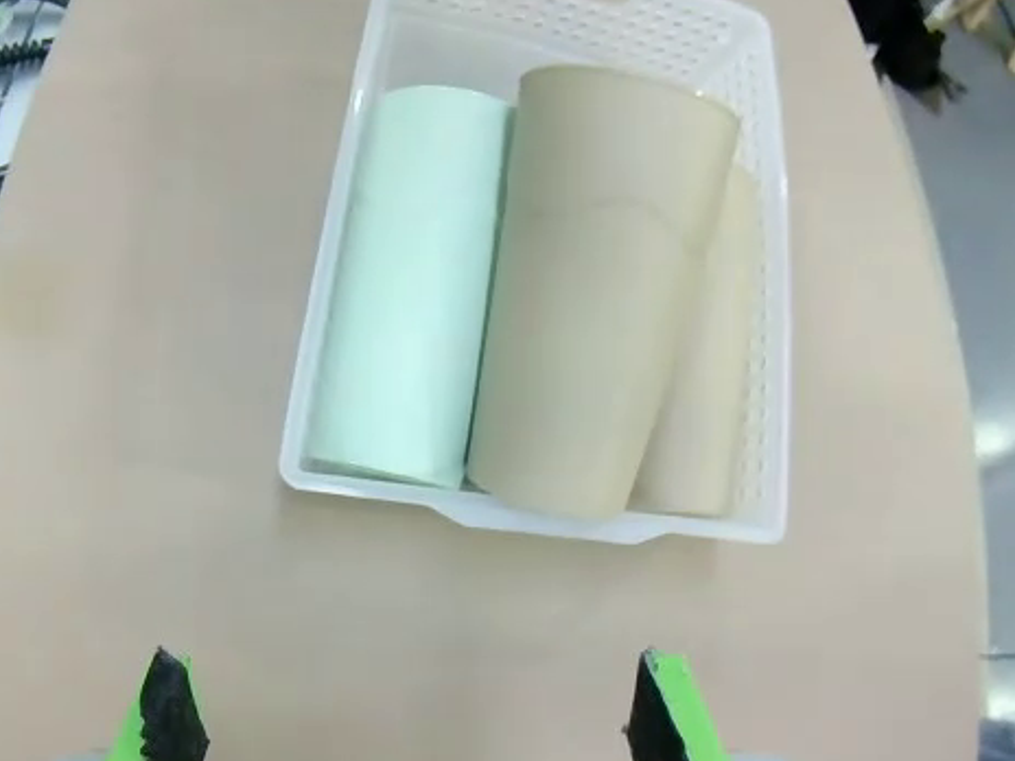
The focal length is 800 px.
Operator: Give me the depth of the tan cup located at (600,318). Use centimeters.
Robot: 26.6 cm
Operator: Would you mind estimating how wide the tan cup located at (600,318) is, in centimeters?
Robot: 7.4 cm
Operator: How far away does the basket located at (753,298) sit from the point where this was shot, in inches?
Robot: 13.6 in
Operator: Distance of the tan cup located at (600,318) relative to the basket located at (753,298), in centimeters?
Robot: 12.5 cm
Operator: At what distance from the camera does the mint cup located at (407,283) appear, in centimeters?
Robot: 30.0 cm
